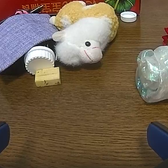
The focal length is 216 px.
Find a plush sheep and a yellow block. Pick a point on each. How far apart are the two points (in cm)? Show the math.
Plush sheep: pixel (82, 39), depth ≈ 26.2 cm
Yellow block: pixel (47, 77), depth ≈ 26.2 cm
Offset across the image ≈ 6.3 cm
Depth offset = 26.2 - 26.2 = 0.0 cm
Total distance = sqrt(offset across the image^2 + depth offset^2) = sqrt(6.3^2 + 0.0^2) = 6.3 cm
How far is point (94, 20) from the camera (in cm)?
28.0
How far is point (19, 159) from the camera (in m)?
0.189
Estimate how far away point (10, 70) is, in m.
0.301
